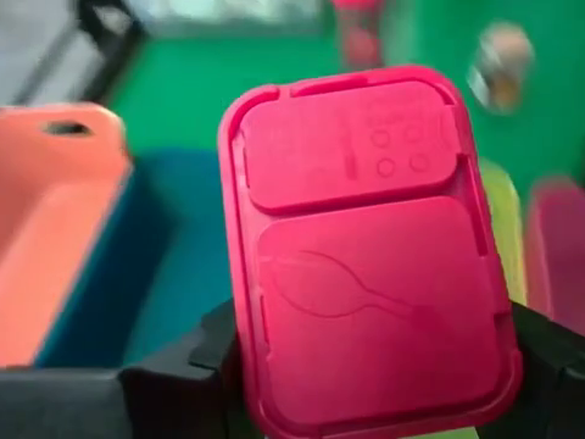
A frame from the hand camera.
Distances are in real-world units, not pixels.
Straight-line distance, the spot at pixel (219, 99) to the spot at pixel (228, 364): 437 mm.
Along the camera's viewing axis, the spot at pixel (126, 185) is 299 mm out.
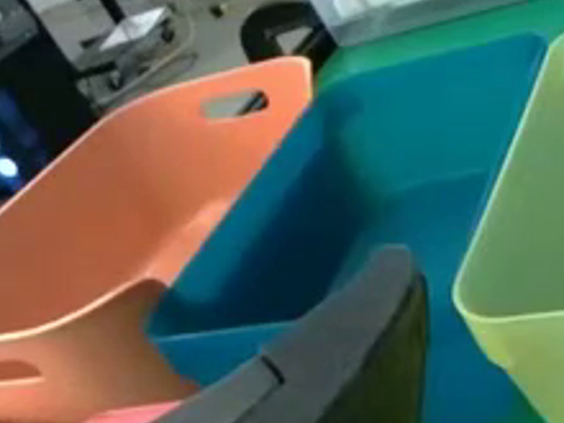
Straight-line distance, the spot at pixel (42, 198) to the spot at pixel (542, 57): 284 mm.
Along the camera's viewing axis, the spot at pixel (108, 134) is 550 mm out.
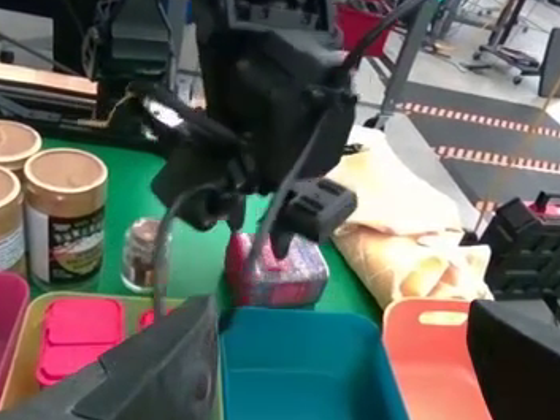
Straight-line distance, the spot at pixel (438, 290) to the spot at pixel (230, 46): 322 mm.
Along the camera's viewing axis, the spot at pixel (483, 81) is 4184 mm out.
